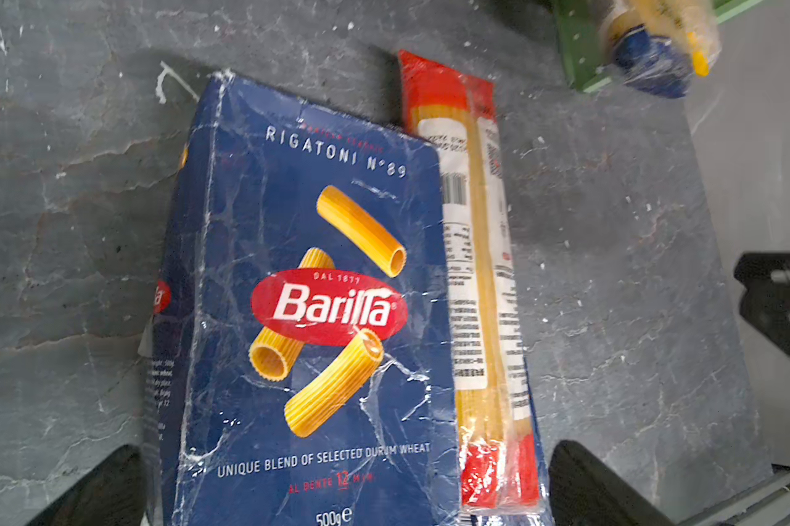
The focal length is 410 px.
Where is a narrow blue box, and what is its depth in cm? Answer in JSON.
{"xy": [298, 492], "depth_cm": 17.8}
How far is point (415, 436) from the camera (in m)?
0.21
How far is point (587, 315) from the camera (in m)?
0.41
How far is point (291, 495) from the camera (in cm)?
17.6
